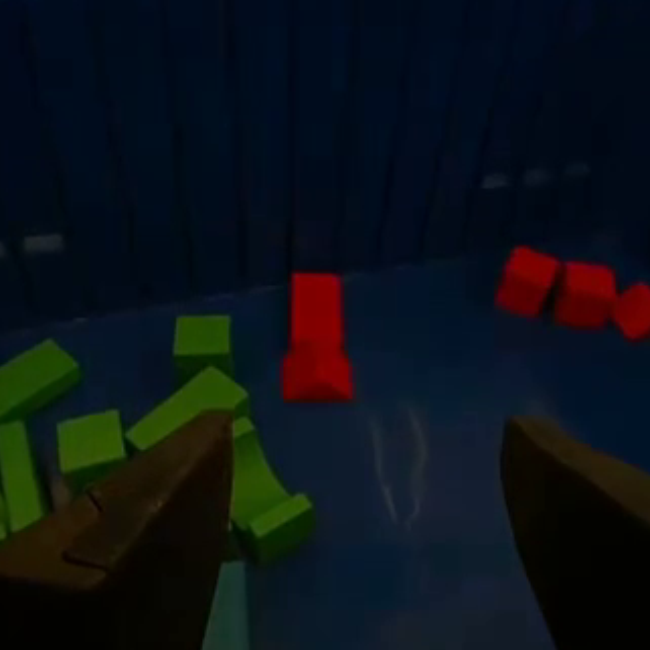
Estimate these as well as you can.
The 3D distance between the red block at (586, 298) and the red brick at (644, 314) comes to four centimetres.
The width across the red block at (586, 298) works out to three centimetres.
